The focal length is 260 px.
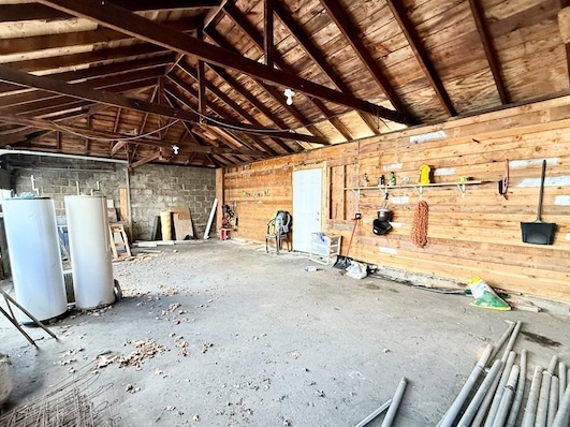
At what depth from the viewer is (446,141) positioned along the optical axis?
4.58 metres

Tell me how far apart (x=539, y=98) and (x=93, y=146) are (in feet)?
32.5

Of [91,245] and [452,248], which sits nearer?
[91,245]

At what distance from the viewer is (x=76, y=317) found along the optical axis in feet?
9.92

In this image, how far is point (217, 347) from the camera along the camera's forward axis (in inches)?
98.2

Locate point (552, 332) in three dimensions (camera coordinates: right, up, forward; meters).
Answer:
(2.87, -1.30, 2.99)

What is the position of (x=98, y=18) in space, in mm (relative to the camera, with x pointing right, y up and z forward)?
(-1472, 1513, 2036)

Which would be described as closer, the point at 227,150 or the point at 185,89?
the point at 185,89

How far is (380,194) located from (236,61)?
12.2 ft

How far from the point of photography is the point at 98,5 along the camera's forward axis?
2.01 metres

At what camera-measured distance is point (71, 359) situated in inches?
85.9

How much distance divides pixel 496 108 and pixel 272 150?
511cm

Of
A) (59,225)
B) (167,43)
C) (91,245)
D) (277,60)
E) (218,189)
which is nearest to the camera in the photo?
(167,43)

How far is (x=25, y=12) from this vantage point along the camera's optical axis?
2.31m

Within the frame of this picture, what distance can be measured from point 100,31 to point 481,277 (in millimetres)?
6109

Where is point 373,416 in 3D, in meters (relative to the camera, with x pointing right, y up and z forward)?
(0.57, -1.35, 1.70)

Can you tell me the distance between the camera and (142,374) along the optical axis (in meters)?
2.03

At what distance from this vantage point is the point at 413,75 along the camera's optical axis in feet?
13.3

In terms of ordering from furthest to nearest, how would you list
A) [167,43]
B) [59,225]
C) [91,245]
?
[59,225]
[91,245]
[167,43]

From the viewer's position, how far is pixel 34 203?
2.76 m

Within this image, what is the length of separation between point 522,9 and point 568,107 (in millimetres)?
1501

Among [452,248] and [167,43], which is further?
[452,248]

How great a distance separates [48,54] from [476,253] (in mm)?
6474
